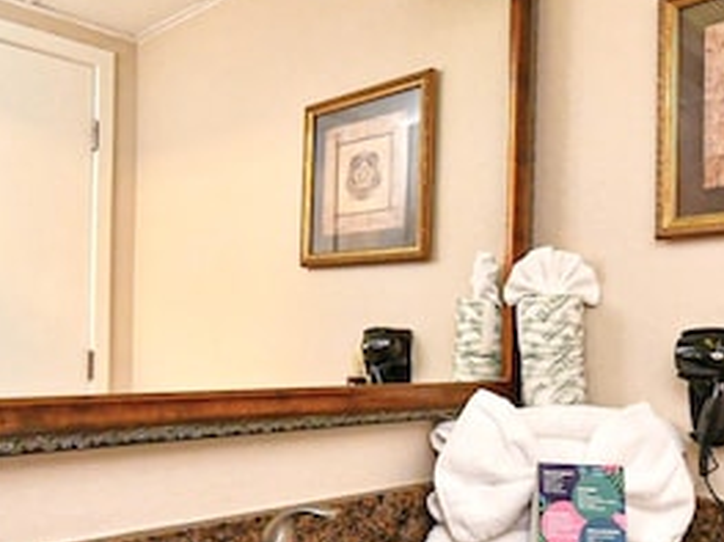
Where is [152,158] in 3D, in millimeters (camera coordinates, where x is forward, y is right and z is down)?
(907, -263, -137)

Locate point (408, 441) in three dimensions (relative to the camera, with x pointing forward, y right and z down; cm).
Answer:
(112, 7, 27)

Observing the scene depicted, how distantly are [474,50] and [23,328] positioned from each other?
2.91 ft

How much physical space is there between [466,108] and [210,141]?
493 millimetres

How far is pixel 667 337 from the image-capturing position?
3.84 ft

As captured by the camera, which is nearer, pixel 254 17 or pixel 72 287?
pixel 72 287

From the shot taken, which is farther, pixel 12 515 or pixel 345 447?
pixel 345 447

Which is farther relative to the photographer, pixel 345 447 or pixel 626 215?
pixel 626 215

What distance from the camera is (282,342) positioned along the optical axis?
3.35 feet

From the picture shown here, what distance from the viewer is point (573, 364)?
3.95 feet

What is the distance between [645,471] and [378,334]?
44cm

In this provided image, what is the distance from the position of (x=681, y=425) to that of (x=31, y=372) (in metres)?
0.94

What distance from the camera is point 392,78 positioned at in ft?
4.04

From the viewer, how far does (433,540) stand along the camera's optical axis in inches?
42.7

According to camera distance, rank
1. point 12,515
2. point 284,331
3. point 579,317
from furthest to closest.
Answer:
1. point 579,317
2. point 284,331
3. point 12,515

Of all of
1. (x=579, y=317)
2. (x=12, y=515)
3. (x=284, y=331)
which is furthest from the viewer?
(x=579, y=317)

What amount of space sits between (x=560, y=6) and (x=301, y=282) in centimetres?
70

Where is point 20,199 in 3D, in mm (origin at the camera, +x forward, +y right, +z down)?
(790, -377, -76)

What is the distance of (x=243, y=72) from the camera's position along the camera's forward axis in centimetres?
106

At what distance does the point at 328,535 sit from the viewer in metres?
0.97

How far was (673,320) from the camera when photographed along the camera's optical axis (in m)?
1.17

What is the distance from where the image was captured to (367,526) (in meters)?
1.02

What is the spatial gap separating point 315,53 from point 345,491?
659 millimetres
